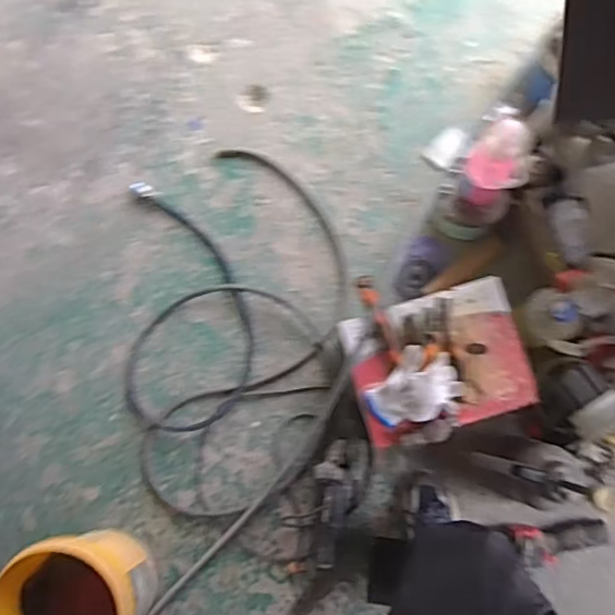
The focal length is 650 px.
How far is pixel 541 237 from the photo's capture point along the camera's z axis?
4.186 ft

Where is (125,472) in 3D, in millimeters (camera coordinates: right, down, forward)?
(-401, 367, 1424)

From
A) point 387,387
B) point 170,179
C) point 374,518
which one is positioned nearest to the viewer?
point 387,387

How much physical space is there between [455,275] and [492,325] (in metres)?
0.155

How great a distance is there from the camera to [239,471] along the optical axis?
1.399 metres

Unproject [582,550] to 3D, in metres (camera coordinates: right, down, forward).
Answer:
(0.554, 0.490, 1.295)

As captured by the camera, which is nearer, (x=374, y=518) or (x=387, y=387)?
(x=387, y=387)

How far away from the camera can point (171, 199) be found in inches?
58.61

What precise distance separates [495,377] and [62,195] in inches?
40.53

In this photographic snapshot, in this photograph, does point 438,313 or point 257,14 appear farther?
point 257,14

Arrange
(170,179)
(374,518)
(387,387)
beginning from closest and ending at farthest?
(387,387)
(374,518)
(170,179)

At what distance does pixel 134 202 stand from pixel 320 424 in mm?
656

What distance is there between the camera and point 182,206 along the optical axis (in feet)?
4.882

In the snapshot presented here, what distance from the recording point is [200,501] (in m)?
1.385

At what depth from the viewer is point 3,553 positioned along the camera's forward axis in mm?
1405

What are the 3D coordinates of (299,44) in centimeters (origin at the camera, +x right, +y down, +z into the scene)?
(-1.9, -60.5, 154.1)

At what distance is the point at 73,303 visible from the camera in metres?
1.466

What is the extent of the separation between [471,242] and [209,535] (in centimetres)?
82.7

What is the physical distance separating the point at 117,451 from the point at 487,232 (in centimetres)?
92.1

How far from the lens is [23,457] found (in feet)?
4.712

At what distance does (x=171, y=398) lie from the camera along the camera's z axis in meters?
1.417

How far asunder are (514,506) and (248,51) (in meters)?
1.168
